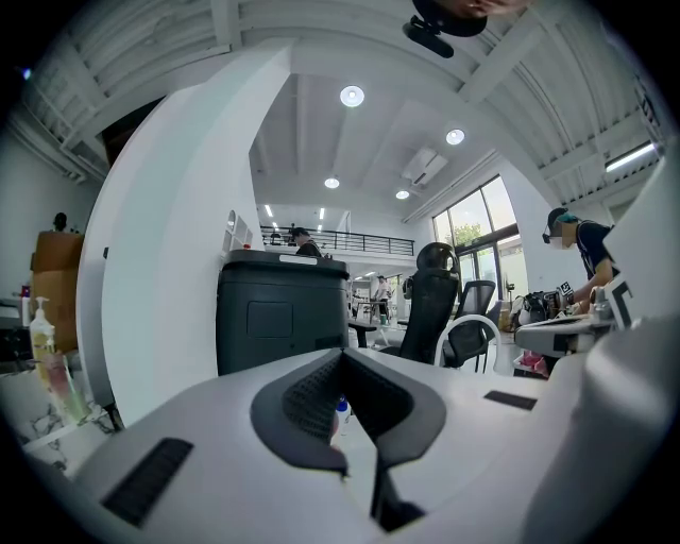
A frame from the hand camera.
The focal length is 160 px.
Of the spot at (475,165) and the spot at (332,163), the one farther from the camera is the spot at (332,163).
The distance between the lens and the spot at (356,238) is 6.66 metres.
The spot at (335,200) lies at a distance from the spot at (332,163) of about 1.44 metres.
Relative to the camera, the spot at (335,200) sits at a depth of 6.12 metres.
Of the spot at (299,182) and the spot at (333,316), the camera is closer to the spot at (333,316).
